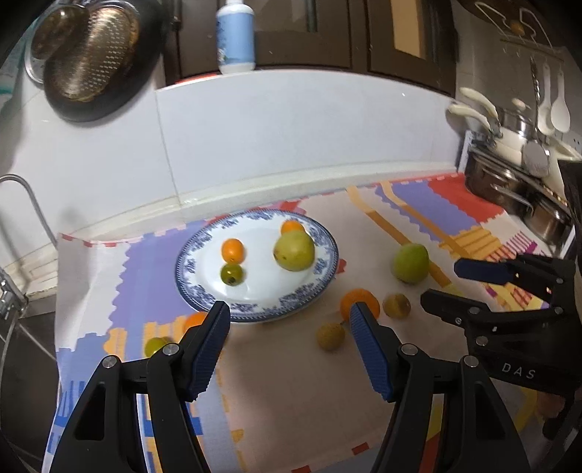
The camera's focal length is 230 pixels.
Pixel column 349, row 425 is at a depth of 13 cm.
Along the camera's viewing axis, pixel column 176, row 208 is 36 cm out.
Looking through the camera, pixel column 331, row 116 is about 36 cm away.
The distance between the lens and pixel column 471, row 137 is 43 cm.
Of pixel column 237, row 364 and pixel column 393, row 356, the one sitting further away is pixel column 237, row 364.
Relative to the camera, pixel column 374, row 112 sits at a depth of 38 cm.
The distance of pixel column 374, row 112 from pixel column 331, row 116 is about 10 cm.
